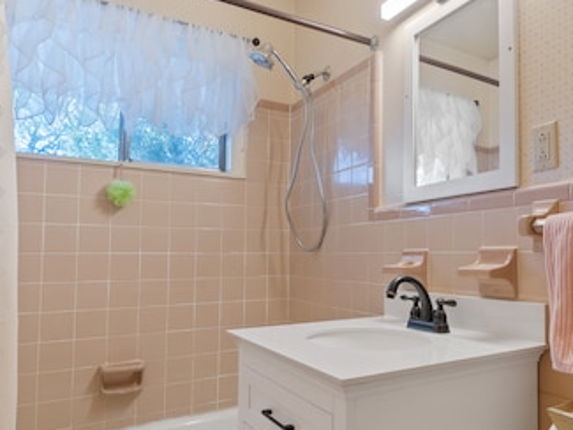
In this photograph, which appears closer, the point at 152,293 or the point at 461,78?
the point at 461,78

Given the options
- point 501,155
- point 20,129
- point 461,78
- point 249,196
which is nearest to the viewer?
point 501,155

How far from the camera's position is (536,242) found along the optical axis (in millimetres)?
976

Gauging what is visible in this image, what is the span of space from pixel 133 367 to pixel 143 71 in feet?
4.03

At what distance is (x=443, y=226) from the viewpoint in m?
1.30

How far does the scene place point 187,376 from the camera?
83.1 inches

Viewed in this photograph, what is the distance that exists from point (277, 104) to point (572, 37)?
5.24 feet

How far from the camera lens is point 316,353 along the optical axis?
90cm

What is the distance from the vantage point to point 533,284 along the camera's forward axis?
3.20 feet

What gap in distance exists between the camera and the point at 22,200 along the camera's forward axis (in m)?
1.97

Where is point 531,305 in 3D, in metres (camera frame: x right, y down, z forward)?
(0.59, 0.21, 0.94)

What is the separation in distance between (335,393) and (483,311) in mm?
562

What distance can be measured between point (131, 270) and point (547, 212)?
172 cm

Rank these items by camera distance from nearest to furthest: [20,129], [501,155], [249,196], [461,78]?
[501,155] → [461,78] → [20,129] → [249,196]

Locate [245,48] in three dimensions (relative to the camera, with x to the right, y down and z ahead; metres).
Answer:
(-0.15, -0.74, 2.21)

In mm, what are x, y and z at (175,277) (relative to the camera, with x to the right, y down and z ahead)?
(-484, 304, 2154)

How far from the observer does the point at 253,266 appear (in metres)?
2.30

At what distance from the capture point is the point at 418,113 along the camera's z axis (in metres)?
1.48

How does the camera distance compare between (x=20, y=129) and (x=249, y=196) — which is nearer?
(x=20, y=129)

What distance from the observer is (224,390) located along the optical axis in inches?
85.0

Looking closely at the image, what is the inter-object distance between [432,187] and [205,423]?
4.94ft

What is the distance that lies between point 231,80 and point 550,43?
4.68 ft

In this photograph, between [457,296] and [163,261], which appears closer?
[457,296]
